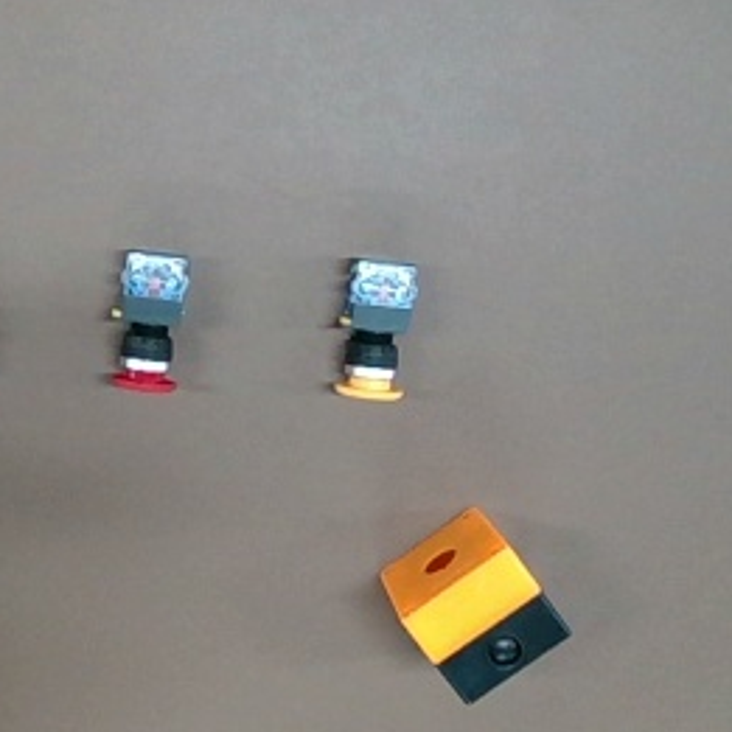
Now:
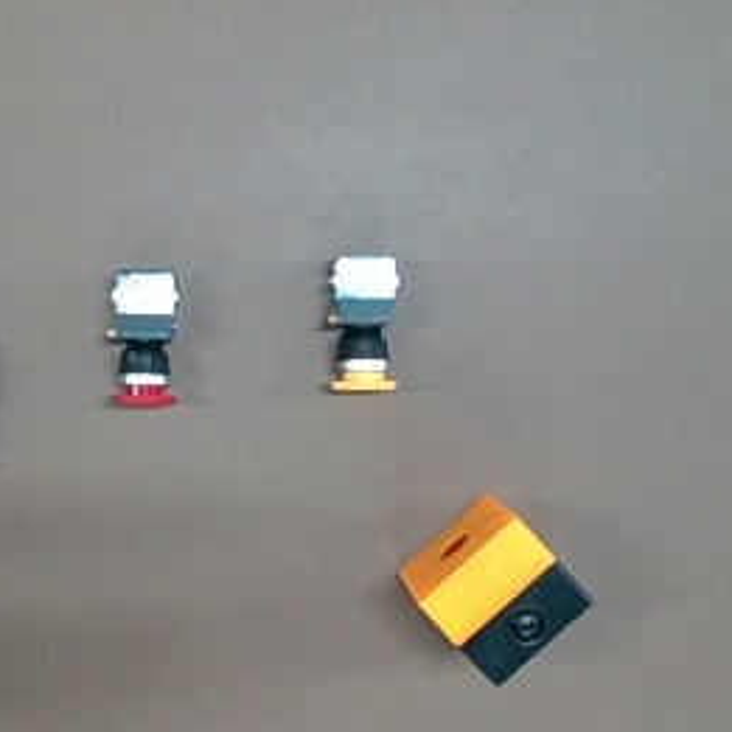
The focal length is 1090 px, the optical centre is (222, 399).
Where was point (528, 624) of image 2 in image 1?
[505, 648]
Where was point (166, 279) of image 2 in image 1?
[178, 263]
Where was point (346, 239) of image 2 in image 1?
[365, 237]
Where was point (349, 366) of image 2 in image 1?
[356, 371]
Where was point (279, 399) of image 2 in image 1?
[279, 394]
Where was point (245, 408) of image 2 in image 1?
[244, 399]
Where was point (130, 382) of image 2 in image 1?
[131, 366]
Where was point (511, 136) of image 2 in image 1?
[549, 148]
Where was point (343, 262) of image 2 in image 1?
[364, 266]
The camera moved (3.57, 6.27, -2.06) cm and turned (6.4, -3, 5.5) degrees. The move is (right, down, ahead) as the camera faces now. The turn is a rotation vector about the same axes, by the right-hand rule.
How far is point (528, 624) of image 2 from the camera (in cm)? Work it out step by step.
In image 1: (505, 648)
Lens distortion: small
Without the rotation = (505, 648) rotated by (-6.4, 3, -5.5) degrees = (607, 752)
Parallax in y = 752 - 624 = 128 px
Pixels from centre = 752 - 399 = 353 px
Depth = (focal length · move down - pixels from centre · move ahead) / parallax = (1090 · 6.27 - 353 · (-2.06)) / 128 = (6834.3 - (-727.18)) / 128 = 7561.48 / 128 = 59.1 cm
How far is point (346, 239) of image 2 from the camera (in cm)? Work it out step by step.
In image 1: (365, 237)
Lens distortion: small
Without the rotation = (365, 237) rotated by (-6.4, 3, -5.5) degrees = (411, 343)
Parallax in y = 343 - 239 = 104 px
Pixels from centre = 343 - 399 = -56 px
Depth = (focal length · move down - pixels from centre · move ahead) / parallax = (1090 · 6.27 - (-56) · (-2.06)) / 104 = (6834.3 - 115.36) / 104 = 6718.94 / 104 = 64.6 cm
